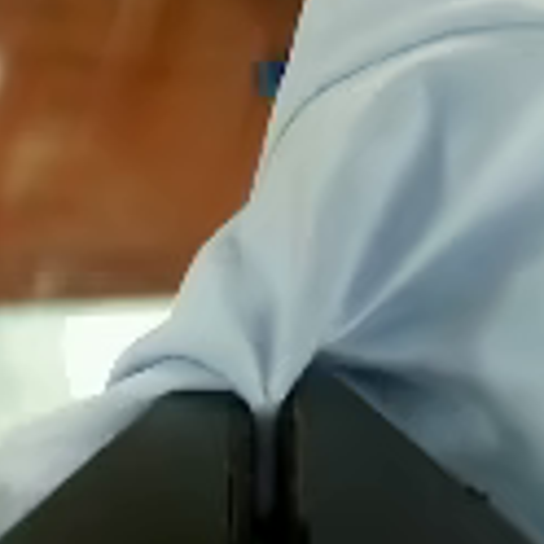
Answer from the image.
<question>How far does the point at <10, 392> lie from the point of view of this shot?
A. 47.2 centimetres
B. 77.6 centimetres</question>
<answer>B</answer>
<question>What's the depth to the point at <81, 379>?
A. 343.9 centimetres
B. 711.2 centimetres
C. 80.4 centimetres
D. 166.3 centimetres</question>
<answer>C</answer>
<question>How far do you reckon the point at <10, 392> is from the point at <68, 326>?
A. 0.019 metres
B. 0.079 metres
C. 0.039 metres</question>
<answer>B</answer>
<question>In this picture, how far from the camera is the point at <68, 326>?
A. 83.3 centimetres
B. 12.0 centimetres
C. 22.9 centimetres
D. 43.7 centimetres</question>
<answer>A</answer>
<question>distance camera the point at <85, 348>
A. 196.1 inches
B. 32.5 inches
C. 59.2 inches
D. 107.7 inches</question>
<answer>B</answer>
